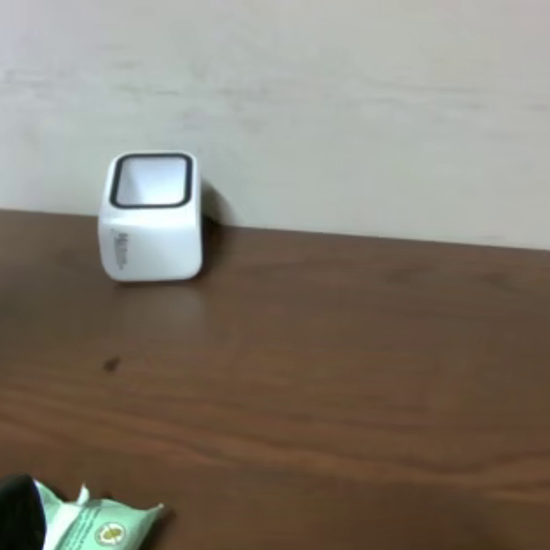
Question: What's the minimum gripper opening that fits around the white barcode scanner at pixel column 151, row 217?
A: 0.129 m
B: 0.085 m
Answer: B

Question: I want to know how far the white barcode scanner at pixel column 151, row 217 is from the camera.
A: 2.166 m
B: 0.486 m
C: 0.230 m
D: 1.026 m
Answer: B

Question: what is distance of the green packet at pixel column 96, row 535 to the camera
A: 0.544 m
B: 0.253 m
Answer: B

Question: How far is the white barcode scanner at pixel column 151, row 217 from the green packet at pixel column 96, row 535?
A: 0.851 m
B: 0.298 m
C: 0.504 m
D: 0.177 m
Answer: B

